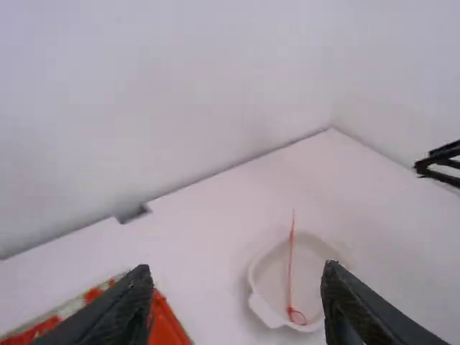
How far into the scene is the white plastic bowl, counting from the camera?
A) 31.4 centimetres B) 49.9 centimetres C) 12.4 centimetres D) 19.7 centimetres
B) 49.9 centimetres
